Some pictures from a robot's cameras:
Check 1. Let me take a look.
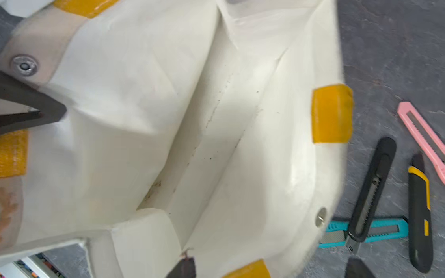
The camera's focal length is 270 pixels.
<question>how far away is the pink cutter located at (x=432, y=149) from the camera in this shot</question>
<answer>About 35.4cm from the camera.</answer>
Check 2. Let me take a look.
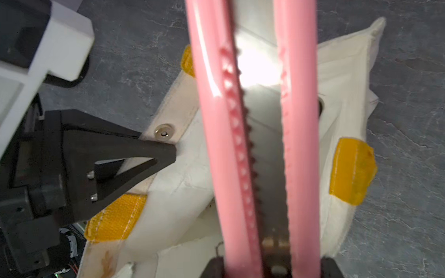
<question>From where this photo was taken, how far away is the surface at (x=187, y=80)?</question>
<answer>It's roughly 21.3cm from the lens.</answer>
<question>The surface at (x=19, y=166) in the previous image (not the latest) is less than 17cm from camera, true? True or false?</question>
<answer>false</answer>
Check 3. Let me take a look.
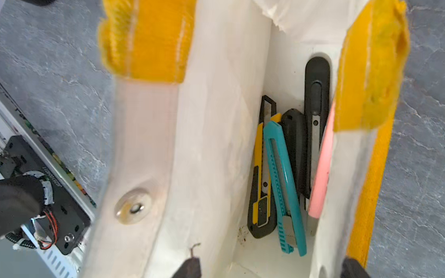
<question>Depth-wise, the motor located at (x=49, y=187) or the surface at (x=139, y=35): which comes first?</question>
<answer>That would be the surface at (x=139, y=35).</answer>
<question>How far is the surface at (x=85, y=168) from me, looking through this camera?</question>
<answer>I'd say 43.9cm.</answer>
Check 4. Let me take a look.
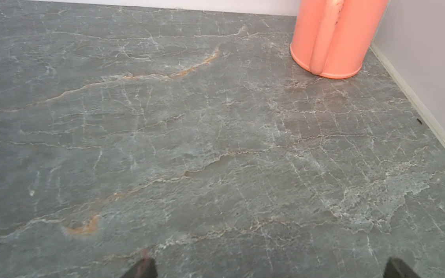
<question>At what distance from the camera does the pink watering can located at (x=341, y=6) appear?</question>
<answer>It's about 22.9cm away.</answer>
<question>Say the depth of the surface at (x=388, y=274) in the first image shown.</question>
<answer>I'd say 35.8cm.</answer>
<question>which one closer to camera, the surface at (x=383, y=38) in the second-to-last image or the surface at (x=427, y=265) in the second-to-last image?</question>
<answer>It looks like the surface at (x=383, y=38) in the second-to-last image is nearer.</answer>
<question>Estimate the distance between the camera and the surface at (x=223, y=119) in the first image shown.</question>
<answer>The camera is 40.1cm from the surface at (x=223, y=119) in the first image shown.</answer>
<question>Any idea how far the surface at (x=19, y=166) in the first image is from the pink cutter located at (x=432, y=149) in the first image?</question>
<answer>The distance is about 48.3cm.</answer>
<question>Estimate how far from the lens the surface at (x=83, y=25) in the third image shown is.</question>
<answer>Roughly 42.0cm from the viewpoint.</answer>
